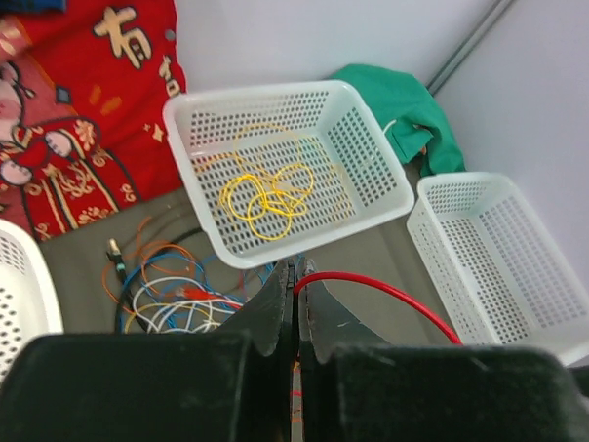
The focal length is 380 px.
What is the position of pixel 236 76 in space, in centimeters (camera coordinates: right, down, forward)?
(-10.9, -27.2, 71.5)

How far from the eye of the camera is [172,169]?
0.560m

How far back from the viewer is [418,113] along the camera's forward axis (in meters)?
0.725

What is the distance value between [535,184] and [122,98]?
73.3 centimetres

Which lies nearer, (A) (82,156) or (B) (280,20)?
(A) (82,156)

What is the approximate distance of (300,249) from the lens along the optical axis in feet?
1.670

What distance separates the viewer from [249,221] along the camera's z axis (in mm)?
602

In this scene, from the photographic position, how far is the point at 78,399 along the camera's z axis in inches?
1.22

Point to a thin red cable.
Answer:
(387, 288)

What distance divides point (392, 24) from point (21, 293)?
29.19 inches

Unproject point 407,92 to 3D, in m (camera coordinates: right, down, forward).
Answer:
(0.218, -0.249, 0.733)

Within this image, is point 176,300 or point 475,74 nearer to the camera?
point 176,300

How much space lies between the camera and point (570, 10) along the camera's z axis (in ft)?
2.105

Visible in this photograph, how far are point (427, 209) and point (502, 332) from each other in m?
0.278

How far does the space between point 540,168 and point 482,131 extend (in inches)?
5.82

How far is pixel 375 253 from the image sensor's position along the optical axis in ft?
2.244

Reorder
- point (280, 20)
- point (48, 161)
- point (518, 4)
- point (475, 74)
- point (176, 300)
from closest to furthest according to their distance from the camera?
1. point (48, 161)
2. point (176, 300)
3. point (280, 20)
4. point (518, 4)
5. point (475, 74)

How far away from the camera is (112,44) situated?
435 mm
